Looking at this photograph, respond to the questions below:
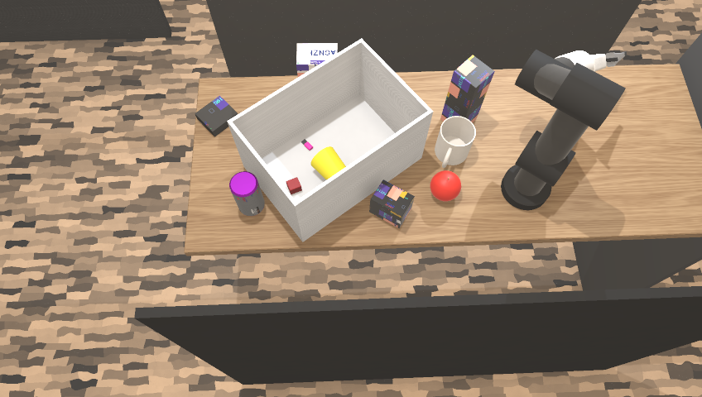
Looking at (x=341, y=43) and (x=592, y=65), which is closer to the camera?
(x=592, y=65)

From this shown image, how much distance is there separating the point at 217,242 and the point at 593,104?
2.889 ft

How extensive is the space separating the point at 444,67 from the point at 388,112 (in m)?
0.732

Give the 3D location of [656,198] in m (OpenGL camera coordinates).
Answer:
(0.769, 0.001, -1.407)

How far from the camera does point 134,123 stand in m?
2.580

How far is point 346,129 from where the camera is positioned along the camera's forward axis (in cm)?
148.2

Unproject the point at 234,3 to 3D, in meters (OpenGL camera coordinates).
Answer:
(-0.362, 0.606, -1.736)

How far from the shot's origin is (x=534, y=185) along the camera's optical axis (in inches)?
51.80

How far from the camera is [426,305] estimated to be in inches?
41.36

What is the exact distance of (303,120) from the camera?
1.436 metres

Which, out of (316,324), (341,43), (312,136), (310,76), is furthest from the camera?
(341,43)

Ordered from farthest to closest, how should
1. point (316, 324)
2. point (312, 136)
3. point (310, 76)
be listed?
point (312, 136) > point (310, 76) > point (316, 324)

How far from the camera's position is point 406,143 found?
1.294m

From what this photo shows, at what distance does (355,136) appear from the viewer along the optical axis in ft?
4.832

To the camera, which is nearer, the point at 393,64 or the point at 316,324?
the point at 316,324

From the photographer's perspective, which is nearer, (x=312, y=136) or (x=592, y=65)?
(x=592, y=65)

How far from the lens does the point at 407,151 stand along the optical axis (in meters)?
1.345

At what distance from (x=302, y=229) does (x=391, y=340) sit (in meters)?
0.355

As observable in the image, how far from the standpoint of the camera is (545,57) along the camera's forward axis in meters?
1.232

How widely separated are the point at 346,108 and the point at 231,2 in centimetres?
55.8

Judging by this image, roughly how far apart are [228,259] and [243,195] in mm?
1104

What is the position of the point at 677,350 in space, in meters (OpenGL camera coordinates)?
(1.269, -0.590, -2.169)

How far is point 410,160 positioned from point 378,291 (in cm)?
97.9
